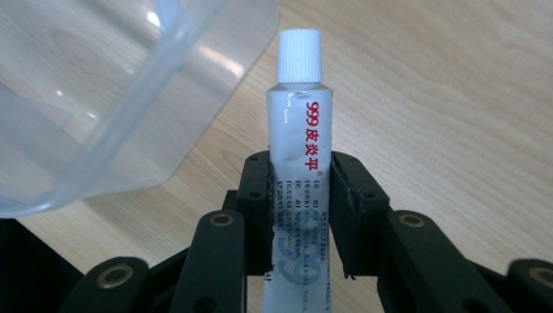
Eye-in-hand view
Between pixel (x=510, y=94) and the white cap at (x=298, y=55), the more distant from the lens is pixel (x=510, y=94).
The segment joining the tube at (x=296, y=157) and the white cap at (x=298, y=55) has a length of 3.3 cm.
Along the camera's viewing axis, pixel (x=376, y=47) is 20.5 cm out.
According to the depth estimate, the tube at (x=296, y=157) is 9.3 cm from the camera.
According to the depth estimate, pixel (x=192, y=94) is 21.2 cm from the camera.
